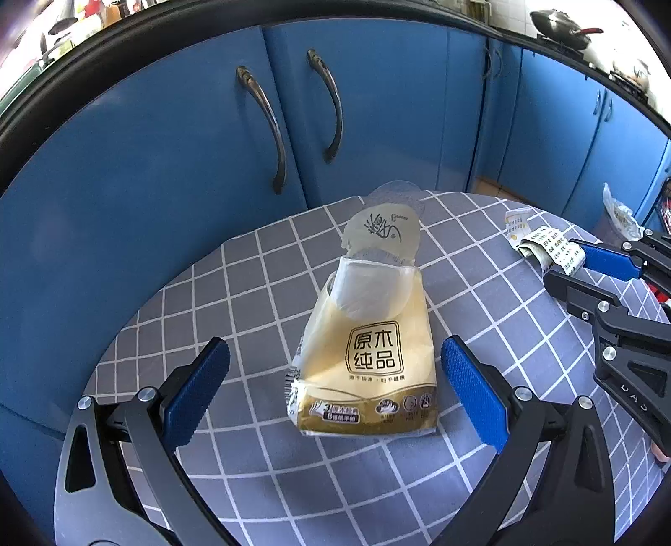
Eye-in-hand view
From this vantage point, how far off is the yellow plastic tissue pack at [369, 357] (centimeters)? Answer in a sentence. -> Its depth is about 9.2cm.
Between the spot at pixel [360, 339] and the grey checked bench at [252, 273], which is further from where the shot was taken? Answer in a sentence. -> The grey checked bench at [252, 273], it's more distant.
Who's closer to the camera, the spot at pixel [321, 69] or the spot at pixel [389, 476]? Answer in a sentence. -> The nearer one is the spot at pixel [389, 476].
